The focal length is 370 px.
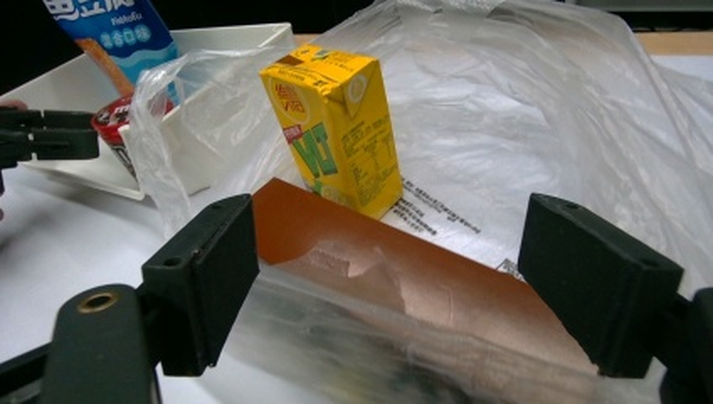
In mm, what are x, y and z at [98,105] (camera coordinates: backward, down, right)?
(-480, -128, -341)

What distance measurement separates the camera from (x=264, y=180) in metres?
0.257

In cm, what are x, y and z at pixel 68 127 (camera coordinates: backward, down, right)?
(-33.7, -7.0, -26.7)

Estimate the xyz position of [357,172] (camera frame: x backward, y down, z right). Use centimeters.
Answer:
(-22.0, -1.8, 0.1)

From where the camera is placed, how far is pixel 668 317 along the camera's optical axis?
2.50 inches

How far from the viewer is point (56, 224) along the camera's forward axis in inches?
13.47

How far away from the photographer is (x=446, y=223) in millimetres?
241

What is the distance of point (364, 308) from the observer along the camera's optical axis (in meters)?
0.139

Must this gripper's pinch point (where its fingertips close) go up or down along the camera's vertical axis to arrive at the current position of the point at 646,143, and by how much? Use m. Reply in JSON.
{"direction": "up", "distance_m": 0.032}

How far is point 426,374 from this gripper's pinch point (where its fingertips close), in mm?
54

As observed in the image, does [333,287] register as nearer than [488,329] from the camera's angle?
No

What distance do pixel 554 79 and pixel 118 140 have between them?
32.2cm

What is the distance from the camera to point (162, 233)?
30.0 centimetres

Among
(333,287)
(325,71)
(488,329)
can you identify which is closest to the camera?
(488,329)

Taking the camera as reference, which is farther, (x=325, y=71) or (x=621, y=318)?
(x=325, y=71)

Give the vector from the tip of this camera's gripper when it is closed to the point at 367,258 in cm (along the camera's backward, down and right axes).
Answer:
(-5.2, 1.9, -0.4)

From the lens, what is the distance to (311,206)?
0.200 metres

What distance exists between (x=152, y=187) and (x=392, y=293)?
0.622 ft

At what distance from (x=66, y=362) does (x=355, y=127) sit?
17.4cm

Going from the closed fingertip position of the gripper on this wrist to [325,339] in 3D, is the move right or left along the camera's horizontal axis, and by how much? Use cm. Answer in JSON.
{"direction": "left", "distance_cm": 2.1}

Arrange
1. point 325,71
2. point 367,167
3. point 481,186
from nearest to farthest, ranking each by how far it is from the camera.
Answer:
1. point 325,71
2. point 367,167
3. point 481,186

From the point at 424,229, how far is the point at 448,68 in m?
0.124

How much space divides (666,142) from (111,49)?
1.607ft

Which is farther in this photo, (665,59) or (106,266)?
(665,59)

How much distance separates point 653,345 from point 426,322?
6.7 centimetres

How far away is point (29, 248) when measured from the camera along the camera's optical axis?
32.4 cm

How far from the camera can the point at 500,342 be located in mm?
124
